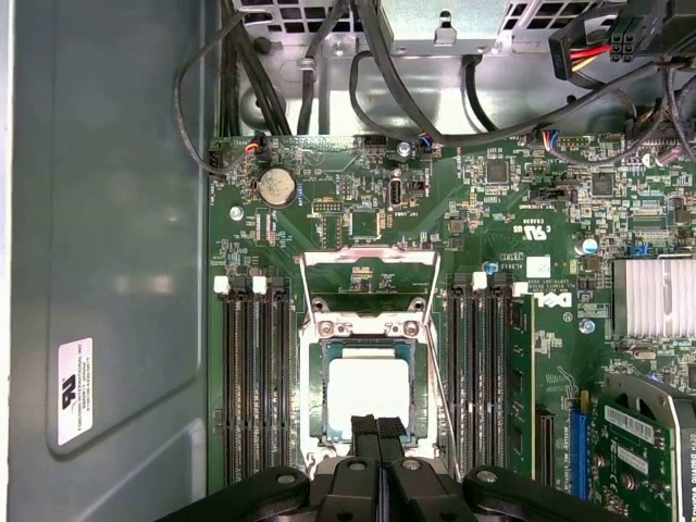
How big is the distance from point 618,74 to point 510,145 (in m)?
0.083

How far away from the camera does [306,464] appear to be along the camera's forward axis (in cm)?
23.7

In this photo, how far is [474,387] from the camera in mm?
235

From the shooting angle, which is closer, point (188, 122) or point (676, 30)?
point (676, 30)

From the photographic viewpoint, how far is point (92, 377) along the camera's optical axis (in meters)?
0.143

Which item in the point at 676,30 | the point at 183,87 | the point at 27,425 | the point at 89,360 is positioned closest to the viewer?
the point at 27,425

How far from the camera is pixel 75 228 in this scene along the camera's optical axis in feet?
0.438

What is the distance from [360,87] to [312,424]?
198 millimetres

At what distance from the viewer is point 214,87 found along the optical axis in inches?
9.96

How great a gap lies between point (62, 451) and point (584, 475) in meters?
0.238

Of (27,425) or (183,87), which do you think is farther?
(183,87)

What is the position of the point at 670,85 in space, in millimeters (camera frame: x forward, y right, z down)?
(222, 168, -94)

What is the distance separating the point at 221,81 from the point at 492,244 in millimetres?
187

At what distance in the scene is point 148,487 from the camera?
0.182 meters

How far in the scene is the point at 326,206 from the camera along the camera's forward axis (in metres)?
0.242

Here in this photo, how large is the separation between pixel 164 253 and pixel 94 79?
7.9cm

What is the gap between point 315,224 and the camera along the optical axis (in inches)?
9.53

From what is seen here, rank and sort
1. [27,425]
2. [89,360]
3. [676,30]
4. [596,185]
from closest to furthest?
[27,425] < [89,360] < [676,30] < [596,185]

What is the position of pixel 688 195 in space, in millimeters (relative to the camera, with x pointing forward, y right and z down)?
(235, 189, -39)

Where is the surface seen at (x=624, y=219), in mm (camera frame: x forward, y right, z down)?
(236, 154, -26)

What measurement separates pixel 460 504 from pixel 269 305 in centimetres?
16.5

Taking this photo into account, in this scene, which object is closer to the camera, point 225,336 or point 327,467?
point 327,467

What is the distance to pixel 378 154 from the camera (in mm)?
242
